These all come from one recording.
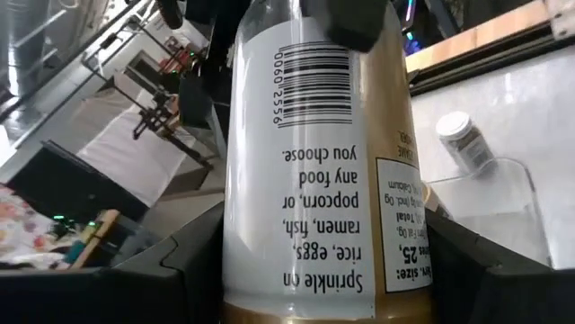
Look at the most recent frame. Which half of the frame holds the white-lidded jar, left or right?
right

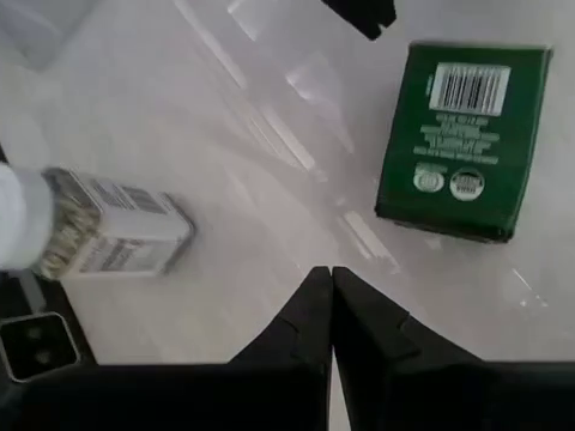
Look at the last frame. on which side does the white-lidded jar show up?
left

